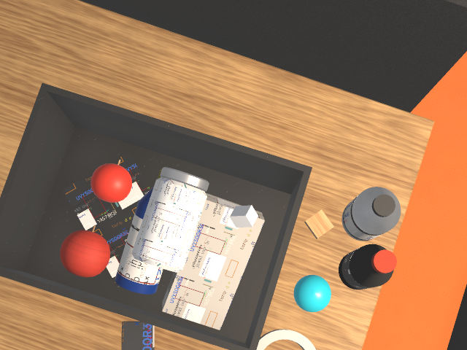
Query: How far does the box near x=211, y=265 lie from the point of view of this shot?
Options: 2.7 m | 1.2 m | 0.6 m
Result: 1.2 m
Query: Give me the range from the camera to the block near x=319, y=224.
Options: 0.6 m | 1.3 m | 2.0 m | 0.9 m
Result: 1.3 m
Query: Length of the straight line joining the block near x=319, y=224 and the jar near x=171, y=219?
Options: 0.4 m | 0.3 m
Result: 0.3 m
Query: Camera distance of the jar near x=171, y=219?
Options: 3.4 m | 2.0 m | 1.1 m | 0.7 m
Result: 1.1 m
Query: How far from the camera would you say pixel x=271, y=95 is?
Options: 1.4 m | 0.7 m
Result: 1.4 m
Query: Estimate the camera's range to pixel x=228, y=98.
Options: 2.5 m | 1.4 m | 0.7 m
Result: 1.4 m
